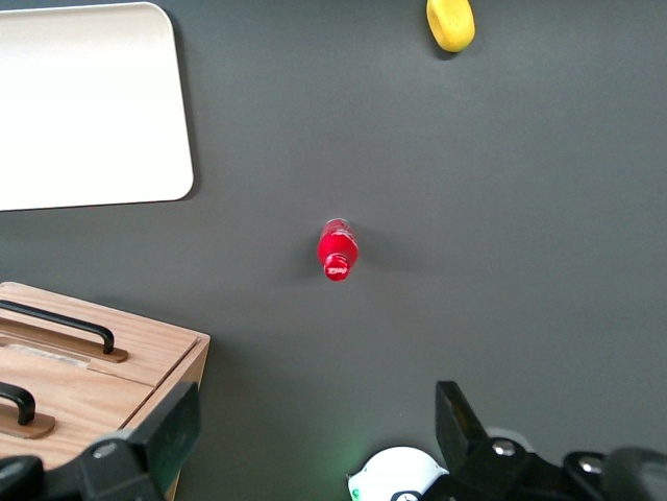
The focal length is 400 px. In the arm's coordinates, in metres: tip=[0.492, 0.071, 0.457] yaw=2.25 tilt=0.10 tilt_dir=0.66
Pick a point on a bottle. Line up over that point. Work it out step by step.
Bottle: pixel (337, 249)
Where the gripper would land: (332, 227)
Error right in the image ~ 0.006 m
Error up in the image ~ -0.014 m
Image right, in the arm's axes = (cos(yaw), sin(yaw)) = (cos(2.25), sin(2.25)) = (-0.628, 0.778)
Image up, in the arm's axes = (-sin(yaw), cos(yaw)) = (-0.778, -0.628)
Move = error right * image right + error up * image up = 0.006 * (-0.628, 0.778) + (-0.014) * (-0.778, -0.628) = (0.007, 0.013) m
Target = tip + move = (0.492, 0.071) + (0.007, 0.013) = (0.499, 0.084) m
Distance to move = sqrt(0.007**2 + 0.013**2) = 0.015 m
Lined up before the move (within 0.02 m)? 0.015 < 0.02, so yes
